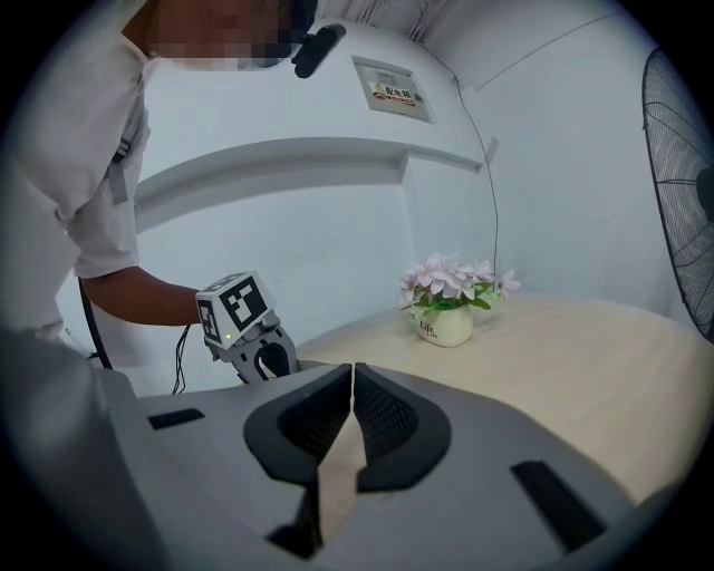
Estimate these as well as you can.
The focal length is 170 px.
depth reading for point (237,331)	17.3cm
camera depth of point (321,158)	72.5cm
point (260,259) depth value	69.0cm
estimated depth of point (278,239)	70.8cm
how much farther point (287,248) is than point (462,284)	45.9cm
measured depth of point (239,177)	61.7cm
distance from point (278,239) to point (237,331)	63.1cm
